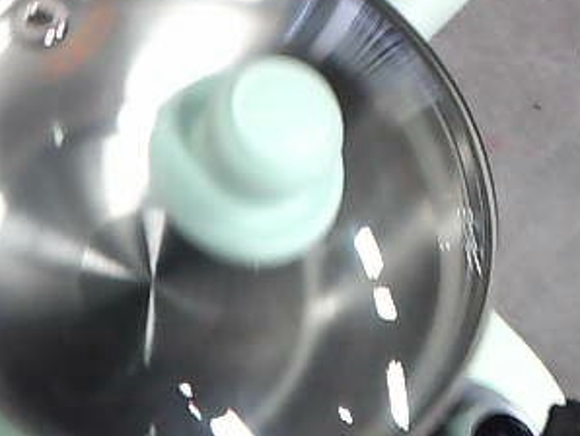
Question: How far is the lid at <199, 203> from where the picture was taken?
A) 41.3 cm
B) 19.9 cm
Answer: B)

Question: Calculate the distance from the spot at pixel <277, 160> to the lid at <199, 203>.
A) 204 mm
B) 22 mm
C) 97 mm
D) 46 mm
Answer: B)

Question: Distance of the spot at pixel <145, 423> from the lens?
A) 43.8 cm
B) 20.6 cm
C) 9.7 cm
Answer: B)

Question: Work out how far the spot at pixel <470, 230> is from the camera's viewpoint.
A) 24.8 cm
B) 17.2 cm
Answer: A)

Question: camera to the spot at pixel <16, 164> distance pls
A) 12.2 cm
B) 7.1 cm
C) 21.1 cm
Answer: C)

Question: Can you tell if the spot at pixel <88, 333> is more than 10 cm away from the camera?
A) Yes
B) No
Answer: A)

